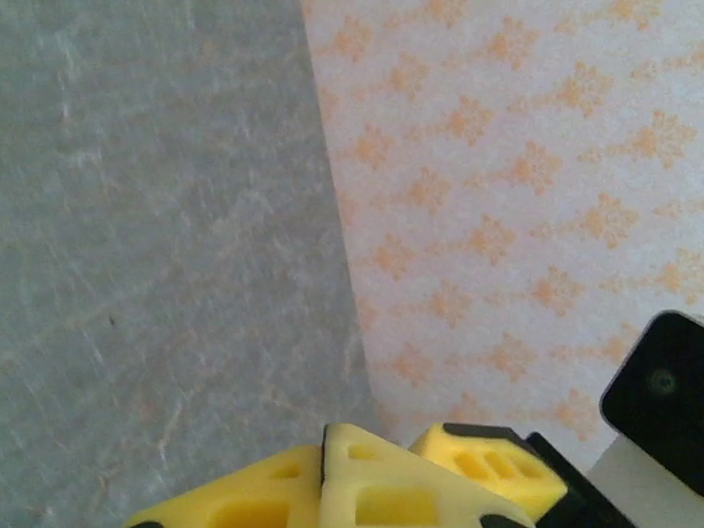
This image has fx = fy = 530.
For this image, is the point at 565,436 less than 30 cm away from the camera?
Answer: No
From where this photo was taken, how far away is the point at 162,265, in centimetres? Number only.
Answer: 36.2
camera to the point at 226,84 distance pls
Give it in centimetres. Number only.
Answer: 46.2
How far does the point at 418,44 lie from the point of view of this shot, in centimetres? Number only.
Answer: 64.1
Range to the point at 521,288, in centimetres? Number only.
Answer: 62.3
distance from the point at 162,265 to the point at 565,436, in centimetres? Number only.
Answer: 50.0
